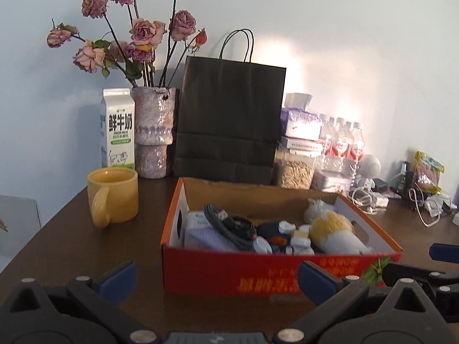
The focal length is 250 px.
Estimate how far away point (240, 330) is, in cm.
24.6
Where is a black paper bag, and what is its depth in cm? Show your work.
Position in the image: (229, 115)
Edge pixels: (179, 115), (279, 126)
Apparent size = sqrt((279 - 179)**2 + (126 - 115)**2) = 101 px
Actual size ~ 25.1 cm
Depth = focal length * actual size / apparent size = 250 * 25.1 / 101 = 62.1 cm
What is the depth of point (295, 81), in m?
0.66
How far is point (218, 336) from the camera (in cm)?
5.9
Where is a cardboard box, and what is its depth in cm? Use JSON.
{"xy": [190, 271], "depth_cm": 26.8}
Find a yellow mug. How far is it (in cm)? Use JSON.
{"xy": [113, 188], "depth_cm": 39.4}
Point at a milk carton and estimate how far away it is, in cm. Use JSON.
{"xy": [117, 118], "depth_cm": 52.9}
